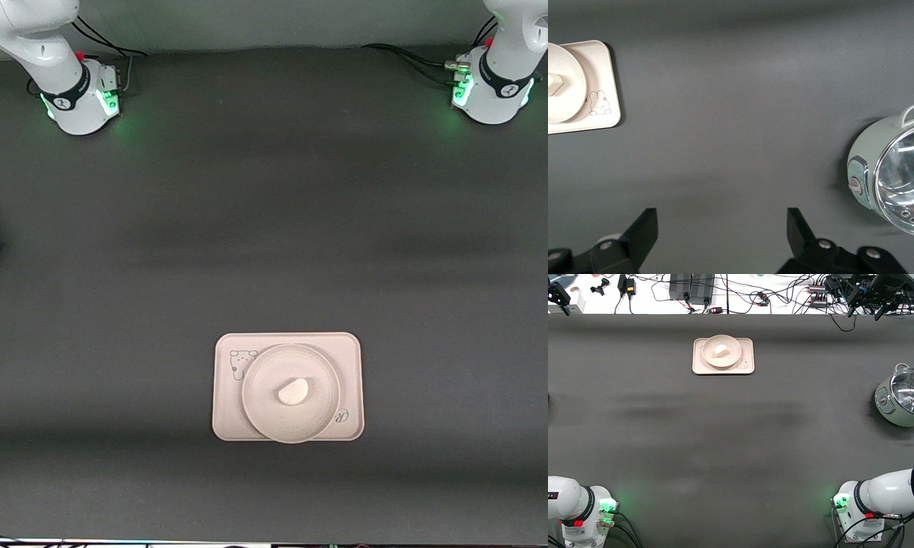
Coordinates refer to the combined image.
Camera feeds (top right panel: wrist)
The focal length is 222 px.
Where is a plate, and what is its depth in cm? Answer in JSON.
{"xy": [568, 102], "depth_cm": 59.3}
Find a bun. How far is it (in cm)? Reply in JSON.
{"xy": [554, 85], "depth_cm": 56.2}
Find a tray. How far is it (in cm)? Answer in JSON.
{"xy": [604, 79], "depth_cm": 57.7}
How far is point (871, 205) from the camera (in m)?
0.469
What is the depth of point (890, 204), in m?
0.501
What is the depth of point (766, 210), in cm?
61.0
